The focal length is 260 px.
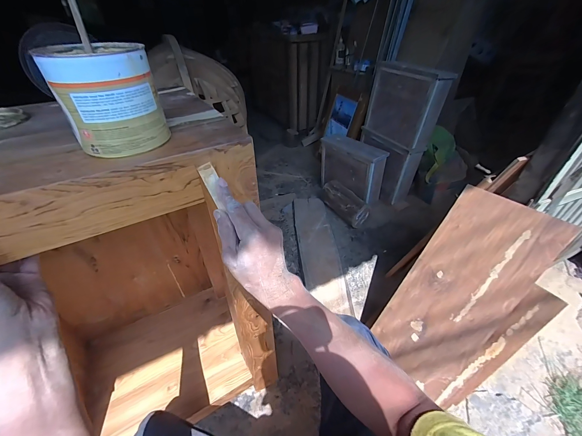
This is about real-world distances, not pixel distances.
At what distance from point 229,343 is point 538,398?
102.4cm

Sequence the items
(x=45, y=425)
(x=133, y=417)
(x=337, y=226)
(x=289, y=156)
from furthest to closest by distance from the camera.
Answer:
(x=289, y=156), (x=337, y=226), (x=133, y=417), (x=45, y=425)

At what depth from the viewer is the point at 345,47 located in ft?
5.995

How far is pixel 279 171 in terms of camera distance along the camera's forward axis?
77.96 inches

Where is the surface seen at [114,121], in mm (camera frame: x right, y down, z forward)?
(-197, -108, 285)

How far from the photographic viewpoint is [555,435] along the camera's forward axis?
0.787 meters

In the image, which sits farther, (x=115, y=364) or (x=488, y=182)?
(x=115, y=364)

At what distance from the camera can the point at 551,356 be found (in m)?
0.932

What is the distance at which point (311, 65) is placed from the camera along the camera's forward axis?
2.073 meters

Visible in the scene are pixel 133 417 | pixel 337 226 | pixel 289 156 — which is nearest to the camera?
pixel 133 417

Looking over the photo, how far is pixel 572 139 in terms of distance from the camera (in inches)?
21.91

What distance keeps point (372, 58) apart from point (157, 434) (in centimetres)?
199.3

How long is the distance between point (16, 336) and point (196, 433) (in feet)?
1.433

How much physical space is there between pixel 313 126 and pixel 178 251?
6.137ft

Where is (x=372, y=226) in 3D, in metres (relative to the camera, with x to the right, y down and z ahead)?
(0.460, 0.050, 1.445)

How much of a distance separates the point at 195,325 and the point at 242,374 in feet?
0.809

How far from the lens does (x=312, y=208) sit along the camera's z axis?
156.1 centimetres

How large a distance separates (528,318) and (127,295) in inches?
45.24

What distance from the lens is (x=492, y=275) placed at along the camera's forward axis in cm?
67.6

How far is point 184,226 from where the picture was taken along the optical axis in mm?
808

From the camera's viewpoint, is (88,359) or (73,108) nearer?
(73,108)

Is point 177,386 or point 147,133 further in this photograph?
point 177,386

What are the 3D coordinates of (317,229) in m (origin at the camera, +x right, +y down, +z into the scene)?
(0.147, 0.063, 1.414)
